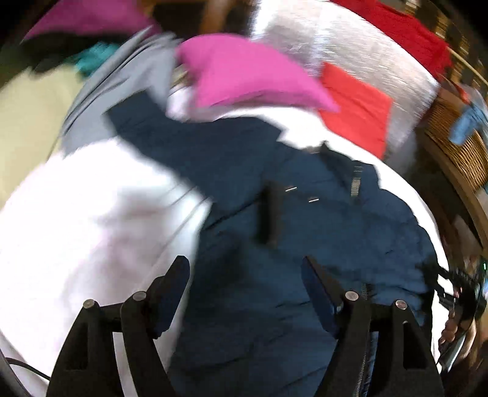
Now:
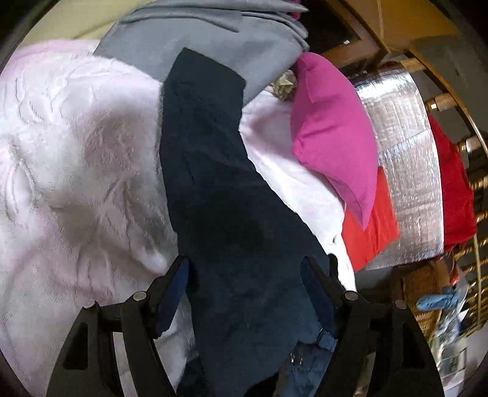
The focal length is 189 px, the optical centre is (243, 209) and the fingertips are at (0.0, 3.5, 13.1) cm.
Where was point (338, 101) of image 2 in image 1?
[214, 53]
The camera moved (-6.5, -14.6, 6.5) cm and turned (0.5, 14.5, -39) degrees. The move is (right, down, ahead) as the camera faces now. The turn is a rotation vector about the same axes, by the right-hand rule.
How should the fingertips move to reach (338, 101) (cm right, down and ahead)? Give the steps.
Same point in image 1: (214, 53)
Lens distortion: too large to triangulate
Depth by eye ≈ 22.9 cm
Right of the camera ≈ 14.7 cm
Down from the camera ≈ -16.7 cm
Offset = (right, down, depth) - fingertips = (14.7, -16.7, 22.9) - (0.0, 3.5, 13.1) = (14.7, -20.2, 9.8) cm
If I closed now, would that point be between the fingertips? no
